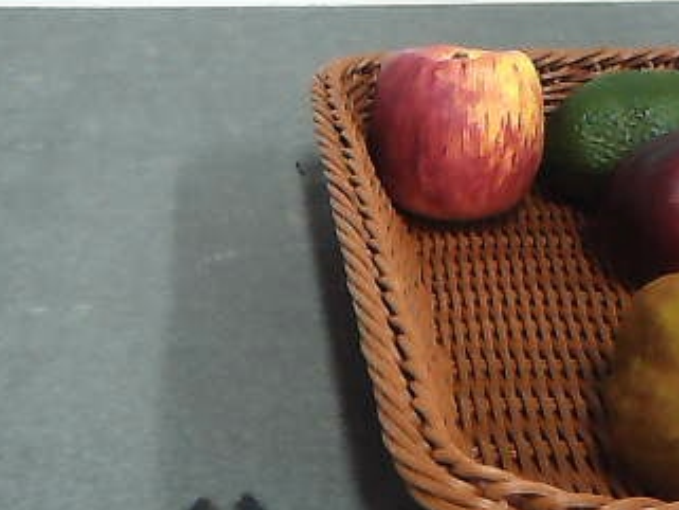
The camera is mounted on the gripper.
To reach the green avocado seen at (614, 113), the red-and-yellow streaked apple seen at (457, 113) would have to move horizontally in the image, toward the right.
If the green avocado were picked up and set down at the basket seen at (487, 320), it would have traveled across the image to the left.
The green avocado is the target; the vertical direction the basket seen at (487, 320) needs to travel in the image is up.
